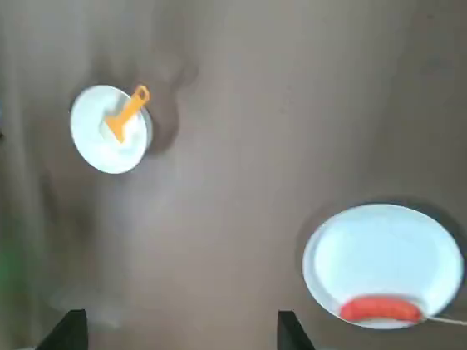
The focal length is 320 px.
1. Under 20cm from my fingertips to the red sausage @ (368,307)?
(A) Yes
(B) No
B
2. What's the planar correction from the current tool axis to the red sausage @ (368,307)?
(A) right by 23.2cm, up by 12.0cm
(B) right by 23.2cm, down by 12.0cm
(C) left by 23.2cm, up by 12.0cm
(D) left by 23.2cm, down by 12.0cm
B
